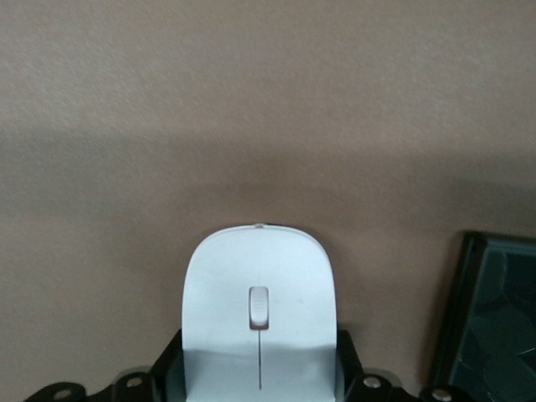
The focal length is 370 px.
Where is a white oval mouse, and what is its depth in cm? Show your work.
Pixel: (259, 297)
Opposite edges: (183, 335), (335, 335)
Apparent span = 335 - 183 = 152 px
Real span ≈ 5.7 cm
Distance = focal length × real span / apparent span = 370 × 5.7 / 152 = 13.9 cm
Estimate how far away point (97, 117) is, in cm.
13.2
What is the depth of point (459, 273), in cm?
14.4
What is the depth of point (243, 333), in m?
0.136
